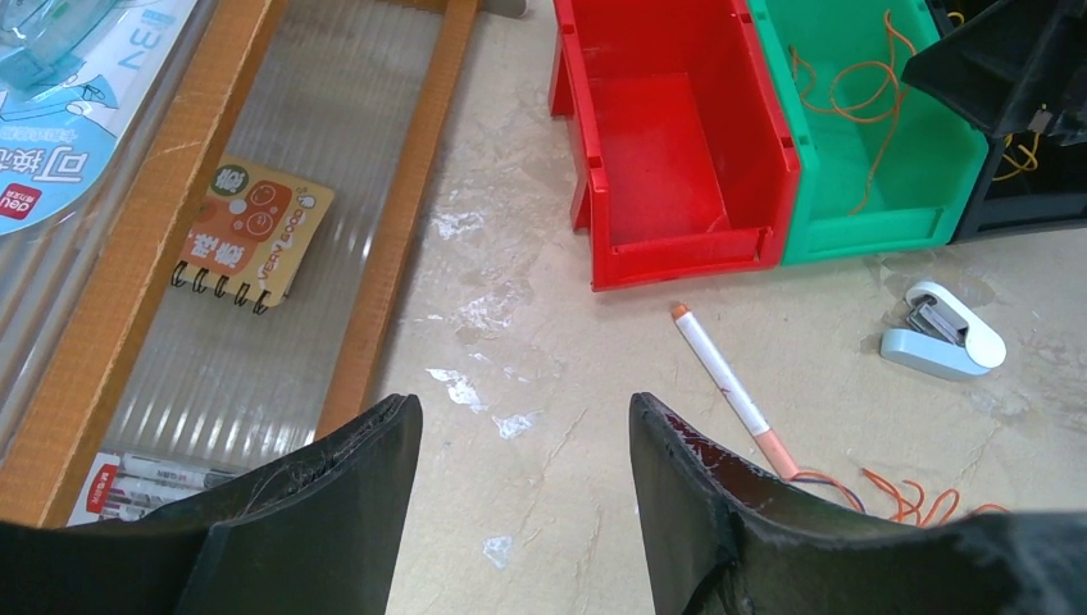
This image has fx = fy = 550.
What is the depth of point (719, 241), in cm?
33.0
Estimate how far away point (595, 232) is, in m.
0.31
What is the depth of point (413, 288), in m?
0.35
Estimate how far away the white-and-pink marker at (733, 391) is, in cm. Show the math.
Actual size ~ 12.4 cm
Edges: (676, 306), (792, 477)
Size in pixels = sqrt((792 - 676)**2 + (477 - 306)**2) = 207 px
Depth = focal length * actual size / size in pixels = 550 * 12.4 / 207 = 32.9 cm
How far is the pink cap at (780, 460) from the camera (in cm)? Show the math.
Actual size ~ 3.0 cm
Edges: (763, 434), (791, 476)
Size in pixels = sqrt((791 - 763)**2 + (476 - 434)**2) = 50 px
Depth = focal length * actual size / size in pixels = 550 * 3.0 / 50 = 33.0 cm
